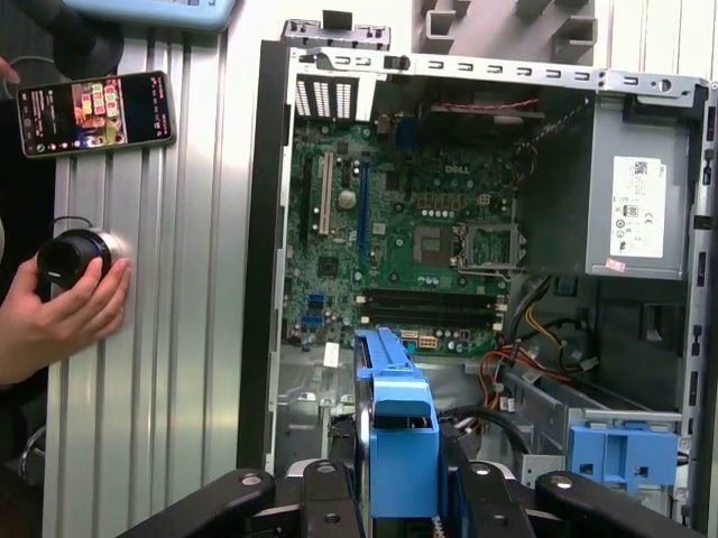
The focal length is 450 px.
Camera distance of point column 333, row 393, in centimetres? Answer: About 36.5 centimetres from the camera.
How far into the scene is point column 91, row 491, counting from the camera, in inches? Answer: Estimated at 19.0 inches.
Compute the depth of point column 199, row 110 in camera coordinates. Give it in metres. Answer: About 0.489 metres from the camera.
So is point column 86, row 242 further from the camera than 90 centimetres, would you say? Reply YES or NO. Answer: NO
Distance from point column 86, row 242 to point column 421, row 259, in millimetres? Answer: My estimate is 348 millimetres.
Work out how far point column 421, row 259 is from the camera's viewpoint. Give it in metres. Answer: Somewhere near 0.480 metres.
